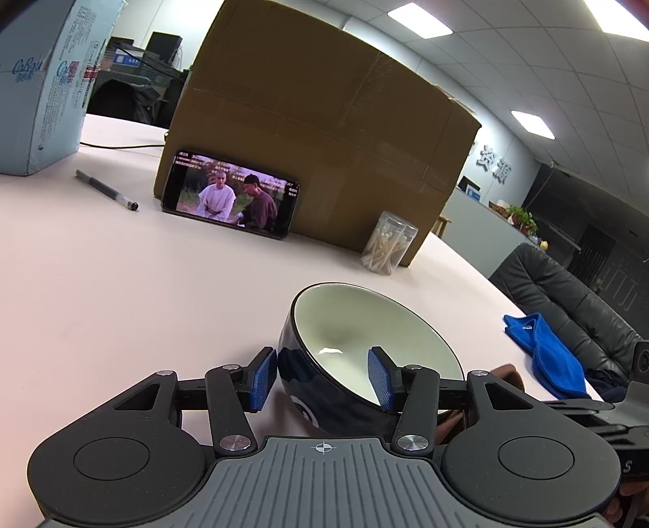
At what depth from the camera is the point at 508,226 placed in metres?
3.064

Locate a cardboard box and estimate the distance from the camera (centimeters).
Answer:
(316, 154), 36.8 centimeters

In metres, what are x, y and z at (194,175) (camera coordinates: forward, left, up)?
(0.319, 0.154, 0.125)

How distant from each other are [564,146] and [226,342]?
530.8cm

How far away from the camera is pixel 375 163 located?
15.48 inches

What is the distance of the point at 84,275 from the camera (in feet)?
0.573

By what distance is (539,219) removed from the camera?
4735mm

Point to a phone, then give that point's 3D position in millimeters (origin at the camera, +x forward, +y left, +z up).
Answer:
(231,195), at (344, 114, 104)

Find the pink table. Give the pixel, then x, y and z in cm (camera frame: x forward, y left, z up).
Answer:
[121,284], at (18.9, 15.2, -0.2)

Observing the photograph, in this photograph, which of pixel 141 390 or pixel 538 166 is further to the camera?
pixel 538 166

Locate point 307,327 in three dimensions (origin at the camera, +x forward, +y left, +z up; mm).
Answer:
(180, 11, -27)

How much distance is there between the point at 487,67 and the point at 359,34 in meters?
1.759

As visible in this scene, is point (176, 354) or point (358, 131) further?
point (358, 131)

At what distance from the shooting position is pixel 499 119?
4.114 metres

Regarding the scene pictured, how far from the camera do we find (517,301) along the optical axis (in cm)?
164.1

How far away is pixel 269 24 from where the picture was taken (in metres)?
0.258

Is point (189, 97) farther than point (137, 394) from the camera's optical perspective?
Yes

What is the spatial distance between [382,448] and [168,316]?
0.575 ft

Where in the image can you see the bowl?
[365,349]

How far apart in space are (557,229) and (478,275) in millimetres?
5400

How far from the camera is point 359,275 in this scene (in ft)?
1.290
